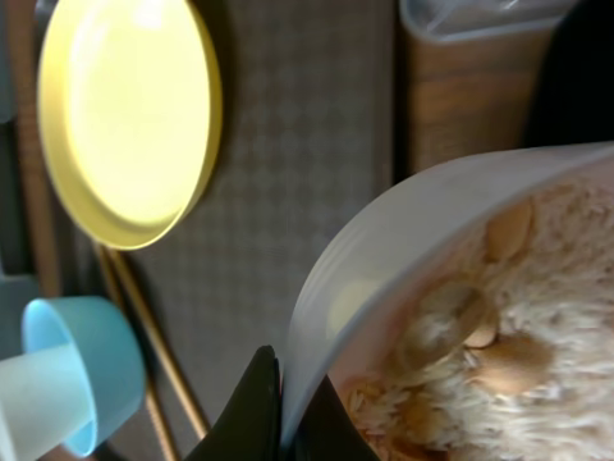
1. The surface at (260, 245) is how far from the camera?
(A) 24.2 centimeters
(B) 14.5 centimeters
(A)
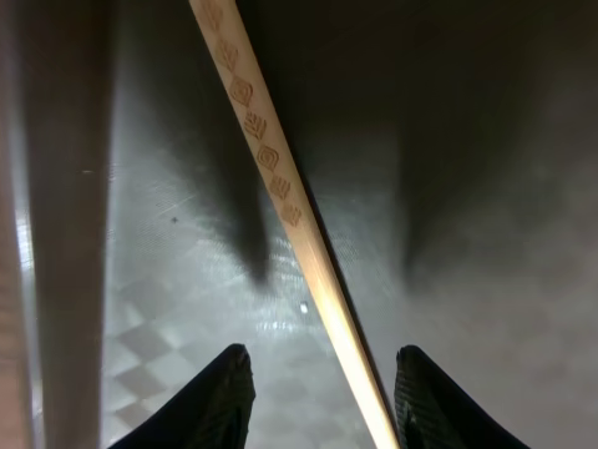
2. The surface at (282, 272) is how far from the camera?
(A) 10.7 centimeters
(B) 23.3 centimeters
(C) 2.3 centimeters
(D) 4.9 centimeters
(A)
